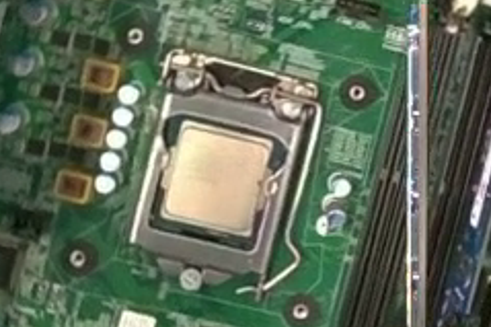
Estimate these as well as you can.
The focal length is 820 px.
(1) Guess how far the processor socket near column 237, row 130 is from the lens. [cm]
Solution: I'd say 26.5 centimeters.
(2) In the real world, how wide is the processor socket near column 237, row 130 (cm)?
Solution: 4.9 centimeters, roughly.
